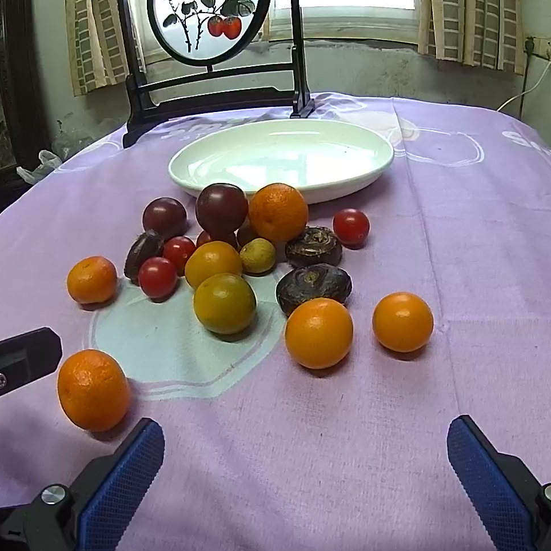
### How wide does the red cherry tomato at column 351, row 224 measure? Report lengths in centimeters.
2.9 centimeters

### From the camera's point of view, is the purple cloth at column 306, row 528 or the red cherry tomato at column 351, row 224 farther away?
The red cherry tomato

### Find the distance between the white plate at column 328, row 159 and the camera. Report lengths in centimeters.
39.8 centimeters

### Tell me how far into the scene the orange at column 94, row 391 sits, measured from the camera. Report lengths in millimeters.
152 millimeters

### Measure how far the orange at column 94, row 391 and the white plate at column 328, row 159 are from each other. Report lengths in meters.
0.364 meters

